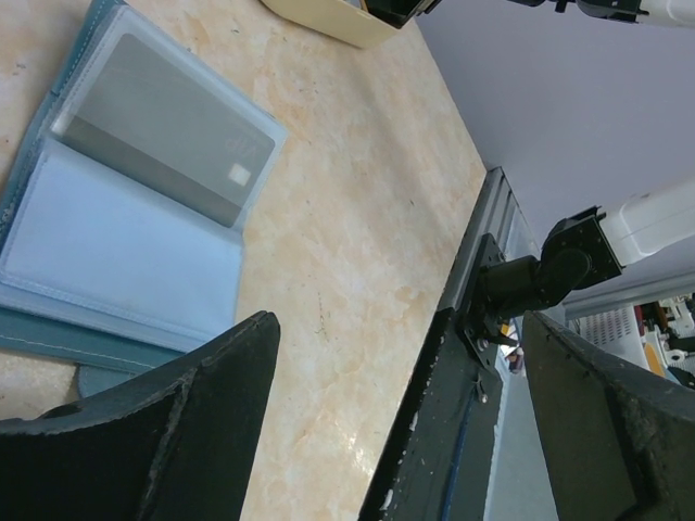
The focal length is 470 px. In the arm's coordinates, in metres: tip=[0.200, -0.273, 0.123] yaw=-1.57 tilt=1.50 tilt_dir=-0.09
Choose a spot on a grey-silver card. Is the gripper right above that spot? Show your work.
Grey-silver card: pixel (163, 130)
Spot straight below the gripper: (190, 390)
Error right in the picture ≈ -0.058 m
Error up in the picture ≈ 0.099 m
Picture right, in the arm's axes = (cos(yaw), sin(yaw)) = (cos(-1.57), sin(-1.57)) = (0.001, -1.000)
Picture up, in the arm's axes = (-sin(yaw), cos(yaw)) = (1.000, 0.001)
Move = error right × picture right + error up × picture up = -0.058 × (0.001, -1.000) + 0.099 × (1.000, 0.001) = (0.099, 0.058) m
Target = tip + move = (0.200, -0.273) + (0.099, 0.058) = (0.299, -0.215) m
Length of the move = √(0.099² + 0.058²) = 0.115 m
Lined up (within 0.02 m)? 0.115 ≥ 0.02, so no
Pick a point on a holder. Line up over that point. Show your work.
Holder: pixel (92, 250)
Spot straight below the gripper: (190, 390)
Error right in the picture ≈ -0.061 m
Error up in the picture ≈ 0.036 m
Picture right, in the arm's axes = (cos(yaw), sin(yaw)) = (cos(-1.57), sin(-1.57)) = (0.001, -1.000)
Picture up, in the arm's axes = (-sin(yaw), cos(yaw)) = (1.000, 0.001)
Move = error right × picture right + error up × picture up = -0.061 × (0.001, -1.000) + 0.036 × (1.000, 0.001) = (0.036, 0.061) m
Target = tip + move = (0.200, -0.273) + (0.036, 0.061) = (0.236, -0.212) m
Length of the move = √(0.036² + 0.061²) = 0.071 m
Lined up to begin with (within 0.02 m)? 0.071 ≥ 0.02, so no
